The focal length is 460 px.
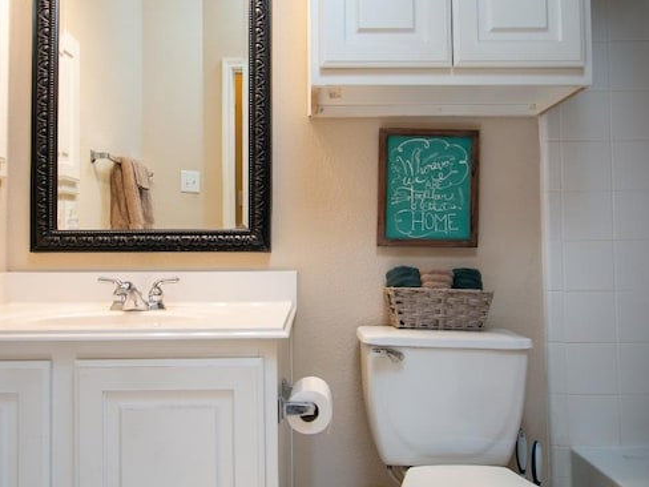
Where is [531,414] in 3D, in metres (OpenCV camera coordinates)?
(0.61, 0.51, 1.38)

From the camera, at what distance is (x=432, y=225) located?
136 cm

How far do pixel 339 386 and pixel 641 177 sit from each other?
1097 mm

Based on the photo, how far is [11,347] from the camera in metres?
0.83

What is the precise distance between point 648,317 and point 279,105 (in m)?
1.26

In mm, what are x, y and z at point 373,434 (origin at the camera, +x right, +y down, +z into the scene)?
(130, 513, 1237)

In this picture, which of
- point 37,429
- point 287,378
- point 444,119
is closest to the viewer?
point 37,429

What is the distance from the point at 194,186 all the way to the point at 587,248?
1.18 metres

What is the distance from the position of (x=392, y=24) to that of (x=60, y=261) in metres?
1.12

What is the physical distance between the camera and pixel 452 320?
49.3 inches

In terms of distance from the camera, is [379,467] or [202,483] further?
[379,467]

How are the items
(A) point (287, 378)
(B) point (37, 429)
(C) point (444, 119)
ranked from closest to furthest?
(B) point (37, 429) < (A) point (287, 378) < (C) point (444, 119)

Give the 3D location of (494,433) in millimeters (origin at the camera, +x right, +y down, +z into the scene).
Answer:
(436, 488, 1194)

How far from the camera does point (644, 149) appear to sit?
1390 millimetres

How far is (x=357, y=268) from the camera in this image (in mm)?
1369

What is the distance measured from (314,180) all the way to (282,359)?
0.56 meters

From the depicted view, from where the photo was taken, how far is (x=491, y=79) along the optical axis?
112 centimetres

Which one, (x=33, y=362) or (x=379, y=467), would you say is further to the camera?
(x=379, y=467)

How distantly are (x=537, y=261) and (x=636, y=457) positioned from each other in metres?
0.60

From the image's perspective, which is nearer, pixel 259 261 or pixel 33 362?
pixel 33 362

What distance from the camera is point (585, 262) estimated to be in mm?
1382

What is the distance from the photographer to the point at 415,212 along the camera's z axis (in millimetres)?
1358

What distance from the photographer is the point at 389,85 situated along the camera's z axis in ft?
3.69
